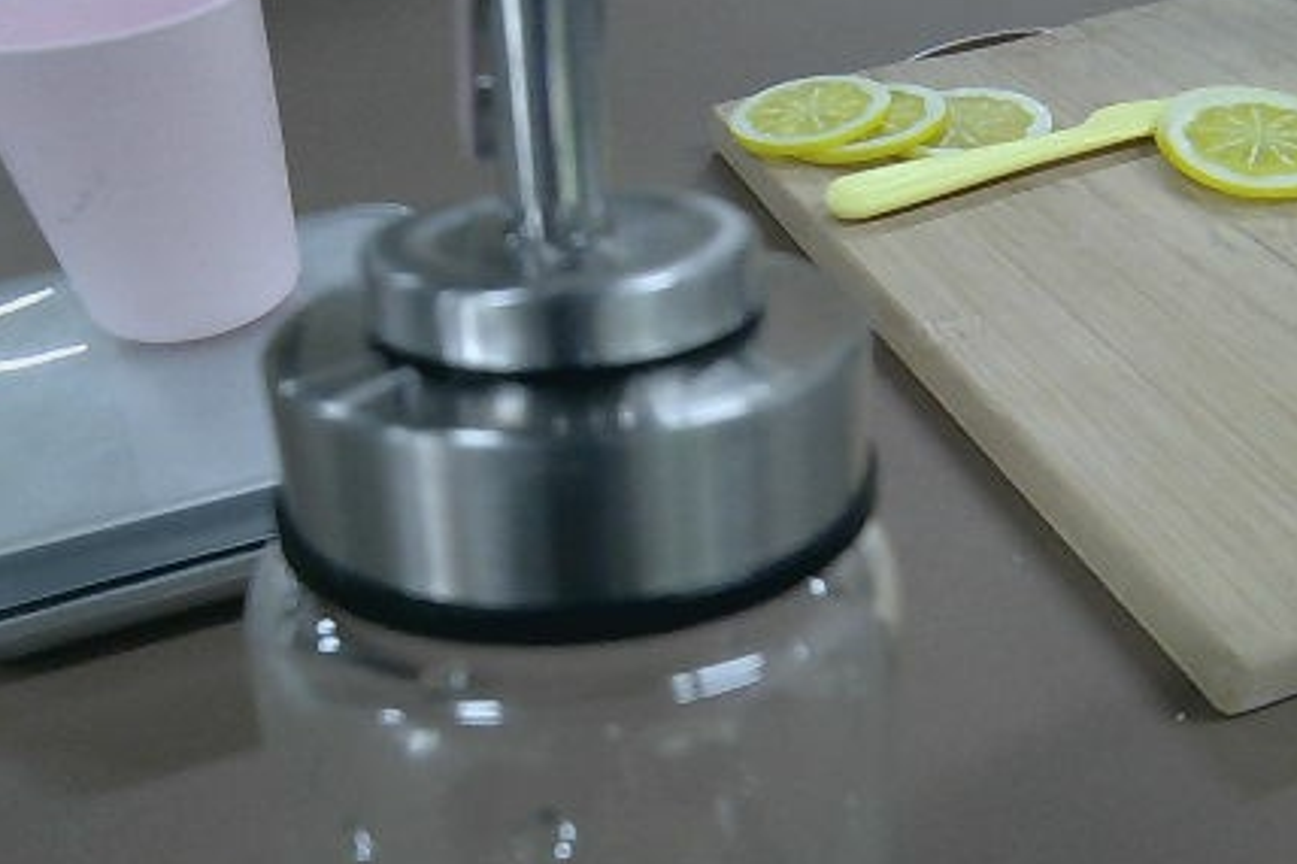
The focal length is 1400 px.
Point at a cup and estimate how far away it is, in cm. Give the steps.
Pixel: (119, 86)
Endpoints: (12, 172), (278, 128)
Span in the image = √((278 − 12)² + (172 − 128)²) = 270 px
Real span ≈ 6.4 cm
Depth = focal length × real span / span in the image = 1400 × 6.4 / 270 = 33.2 cm
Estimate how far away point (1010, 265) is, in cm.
41.5
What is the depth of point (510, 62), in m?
0.13
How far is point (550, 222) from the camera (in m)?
0.13
